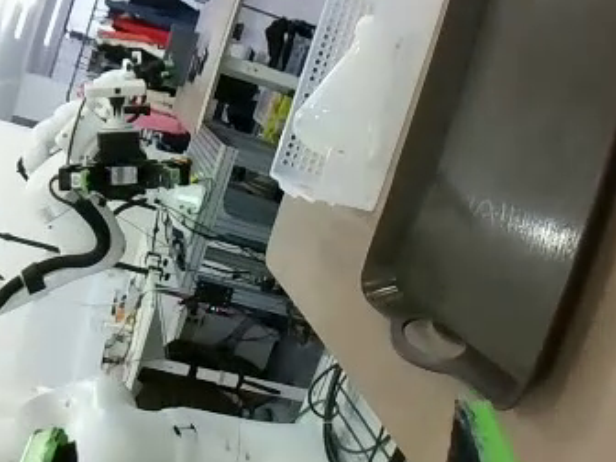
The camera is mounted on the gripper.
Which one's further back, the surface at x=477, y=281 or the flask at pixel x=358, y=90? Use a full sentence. Comparing how far the surface at x=477, y=281 and the flask at pixel x=358, y=90 are from the camera, the farther is the flask at pixel x=358, y=90.
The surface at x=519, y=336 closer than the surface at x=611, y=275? Nope
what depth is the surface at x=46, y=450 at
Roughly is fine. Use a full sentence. The surface at x=46, y=450 has a depth from the camera of 12 cm.
